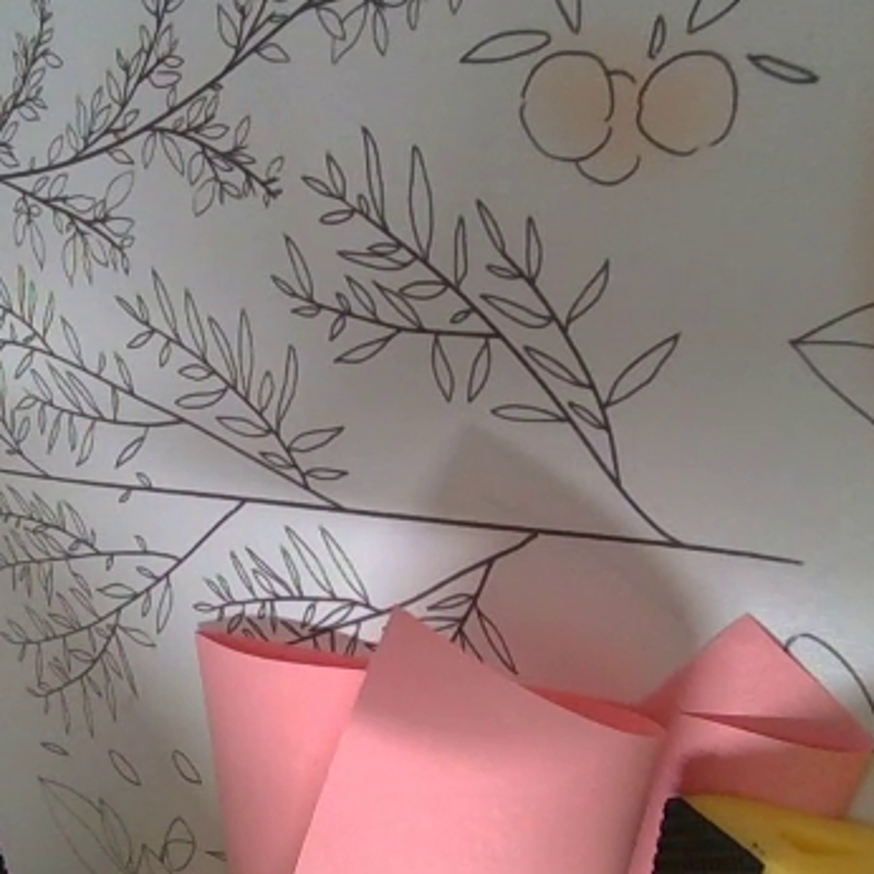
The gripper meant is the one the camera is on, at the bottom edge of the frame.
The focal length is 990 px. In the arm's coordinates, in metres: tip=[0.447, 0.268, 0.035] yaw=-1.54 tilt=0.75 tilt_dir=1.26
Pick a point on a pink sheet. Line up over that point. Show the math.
Pink sheet: at (443, 829)
Where the gripper would land: (432, 778)
Offset right in the picture ≈ 0.002 m
Offset up in the picture ≈ -0.005 m
Picture right, in the arm's axes = (cos(yaw), sin(yaw)) = (cos(-1.54), sin(-1.54)) = (0.031, -1.000)
Picture up, in the arm's axes = (-sin(yaw), cos(yaw)) = (1.000, 0.031)
Move = offset right * picture right + offset up * picture up = 0.002 * (0.031, -1.000) + (-0.005) * (1.000, 0.031) = (-0.005, -0.002) m
New position = tip + move = (0.447, 0.268) + (-0.005, -0.002) = (0.442, 0.266) m
Length of the move = sqrt((-0.005)^2 + (-0.002)^2) = 0.005 m
Lined up before the move (within 0.02 m)? 0.005 < 0.02, so yes
